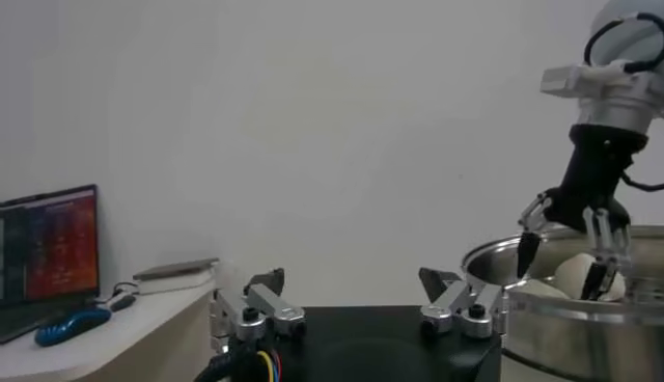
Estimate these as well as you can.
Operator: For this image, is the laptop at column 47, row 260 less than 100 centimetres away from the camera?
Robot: Yep
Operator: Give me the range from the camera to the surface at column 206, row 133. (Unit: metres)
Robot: About 0.697 metres
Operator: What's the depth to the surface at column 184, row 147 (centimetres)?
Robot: About 70.3 centimetres
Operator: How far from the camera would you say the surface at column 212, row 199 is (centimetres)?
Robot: About 70.0 centimetres
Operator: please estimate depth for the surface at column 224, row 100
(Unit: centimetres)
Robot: About 69.0 centimetres
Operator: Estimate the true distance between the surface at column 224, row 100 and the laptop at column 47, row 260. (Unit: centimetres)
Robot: About 49.5 centimetres
